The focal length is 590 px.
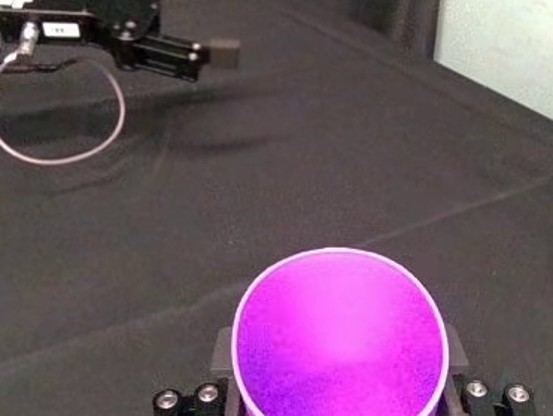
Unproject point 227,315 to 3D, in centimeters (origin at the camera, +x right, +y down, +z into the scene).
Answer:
(-2.4, 5.3, 29.9)

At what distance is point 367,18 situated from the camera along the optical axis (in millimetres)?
930

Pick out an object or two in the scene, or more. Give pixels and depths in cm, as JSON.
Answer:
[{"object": "cup", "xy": [339, 358], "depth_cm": 17.8}]

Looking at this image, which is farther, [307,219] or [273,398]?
[307,219]

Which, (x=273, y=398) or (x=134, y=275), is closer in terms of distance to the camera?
(x=273, y=398)

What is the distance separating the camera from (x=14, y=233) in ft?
1.169

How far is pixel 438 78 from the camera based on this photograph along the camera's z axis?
0.555 m

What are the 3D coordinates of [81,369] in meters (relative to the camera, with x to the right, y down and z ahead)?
(-0.087, 0.072, 0.272)

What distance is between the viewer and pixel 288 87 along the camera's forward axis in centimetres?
54.1

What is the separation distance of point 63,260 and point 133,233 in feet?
0.137

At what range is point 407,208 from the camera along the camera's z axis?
14.74 inches

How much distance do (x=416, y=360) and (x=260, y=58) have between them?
0.483m

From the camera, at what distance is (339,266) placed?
0.537 feet

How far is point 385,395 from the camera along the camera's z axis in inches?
7.03

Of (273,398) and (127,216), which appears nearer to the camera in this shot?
(273,398)

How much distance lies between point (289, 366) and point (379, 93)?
0.395 m

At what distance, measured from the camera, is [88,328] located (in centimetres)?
29.3

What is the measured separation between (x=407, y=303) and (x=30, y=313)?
214mm
